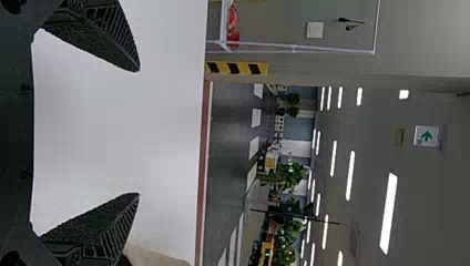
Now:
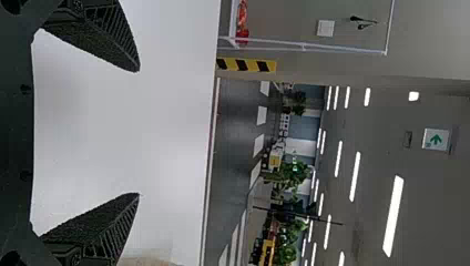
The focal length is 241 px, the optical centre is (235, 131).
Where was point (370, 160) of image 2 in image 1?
[364, 159]
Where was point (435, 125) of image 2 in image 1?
[425, 123]
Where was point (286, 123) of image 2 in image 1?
[281, 125]
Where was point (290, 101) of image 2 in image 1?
[284, 103]
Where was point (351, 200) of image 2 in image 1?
[348, 199]
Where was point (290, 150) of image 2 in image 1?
[286, 151]
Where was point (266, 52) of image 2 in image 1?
[257, 55]
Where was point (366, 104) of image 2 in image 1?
[358, 104]
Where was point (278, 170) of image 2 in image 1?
[274, 171]
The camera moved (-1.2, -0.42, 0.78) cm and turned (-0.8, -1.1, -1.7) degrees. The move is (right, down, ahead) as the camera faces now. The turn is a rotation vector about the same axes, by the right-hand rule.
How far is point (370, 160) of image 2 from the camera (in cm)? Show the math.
Same point in image 1: (364, 159)
Lens distortion: small
Corrected for the turn = (364, 159) rotated by (0.8, 1.1, 1.7) degrees = (369, 160)
Disparity in x = 369 - 370 = -1 px, too small to triangulate
Depth by eye ~ 511.9 cm
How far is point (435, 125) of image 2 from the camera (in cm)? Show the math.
Same point in image 1: (425, 123)
Lens distortion: small
Corrected for the turn = (425, 123) rotated by (0.8, 1.1, 1.7) degrees = (433, 125)
Disparity in x = 433 - 435 = -2 px, too small to triangulate
Depth by eye ~ 293.0 cm
